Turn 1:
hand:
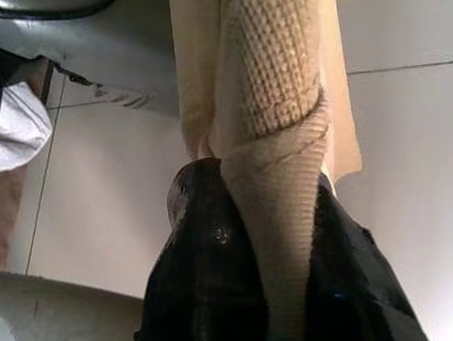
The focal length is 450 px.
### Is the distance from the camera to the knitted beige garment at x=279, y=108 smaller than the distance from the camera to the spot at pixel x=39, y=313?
yes

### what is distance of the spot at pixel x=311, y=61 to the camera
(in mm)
about 62mm

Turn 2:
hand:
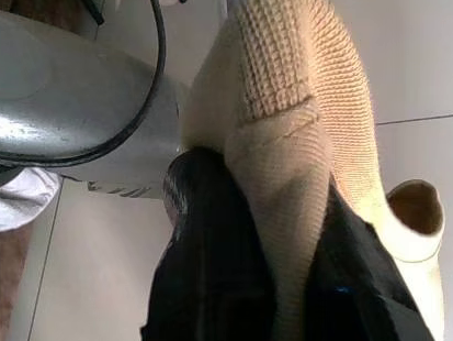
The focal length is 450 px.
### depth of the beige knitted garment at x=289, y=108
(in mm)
about 66mm

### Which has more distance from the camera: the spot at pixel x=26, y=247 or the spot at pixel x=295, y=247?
the spot at pixel x=26, y=247

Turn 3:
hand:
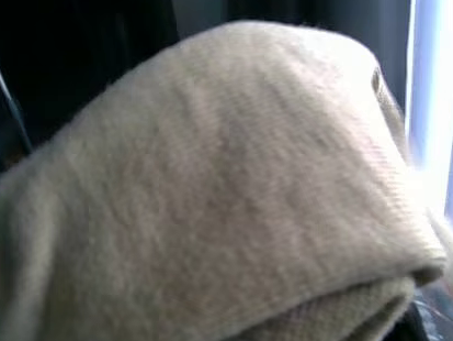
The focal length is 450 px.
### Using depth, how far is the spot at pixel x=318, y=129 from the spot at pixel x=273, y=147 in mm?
about 7mm

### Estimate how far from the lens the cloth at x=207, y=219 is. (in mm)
about 59mm

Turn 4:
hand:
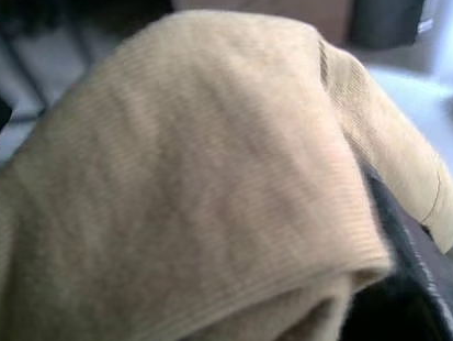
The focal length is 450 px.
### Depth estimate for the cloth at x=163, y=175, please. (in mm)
about 58mm

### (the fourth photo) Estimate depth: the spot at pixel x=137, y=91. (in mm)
about 63mm

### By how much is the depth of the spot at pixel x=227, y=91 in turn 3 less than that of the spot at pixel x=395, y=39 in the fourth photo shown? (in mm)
956mm

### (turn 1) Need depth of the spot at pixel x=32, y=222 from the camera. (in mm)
about 955mm

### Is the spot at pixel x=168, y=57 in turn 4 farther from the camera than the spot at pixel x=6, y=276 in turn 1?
no

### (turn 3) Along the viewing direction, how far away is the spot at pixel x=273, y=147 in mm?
about 60mm

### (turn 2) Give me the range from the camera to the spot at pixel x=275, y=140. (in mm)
about 65mm

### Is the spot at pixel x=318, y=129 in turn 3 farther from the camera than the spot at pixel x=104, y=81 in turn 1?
no

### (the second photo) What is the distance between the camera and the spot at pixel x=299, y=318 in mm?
about 62mm

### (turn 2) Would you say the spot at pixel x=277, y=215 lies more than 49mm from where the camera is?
yes

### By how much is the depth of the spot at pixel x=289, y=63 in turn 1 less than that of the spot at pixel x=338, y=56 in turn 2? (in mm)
21mm

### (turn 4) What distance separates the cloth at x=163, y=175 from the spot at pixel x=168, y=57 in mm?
about 18mm

